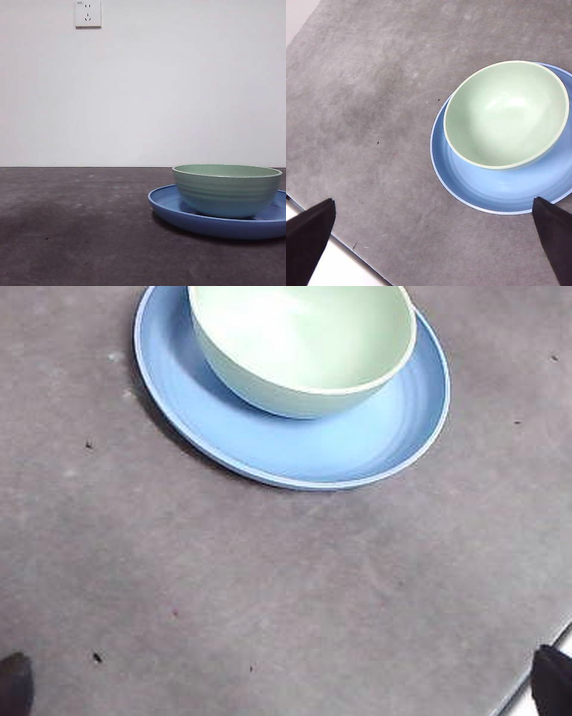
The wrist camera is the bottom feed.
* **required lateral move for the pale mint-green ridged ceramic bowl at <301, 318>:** right
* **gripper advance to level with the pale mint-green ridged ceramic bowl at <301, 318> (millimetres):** 371
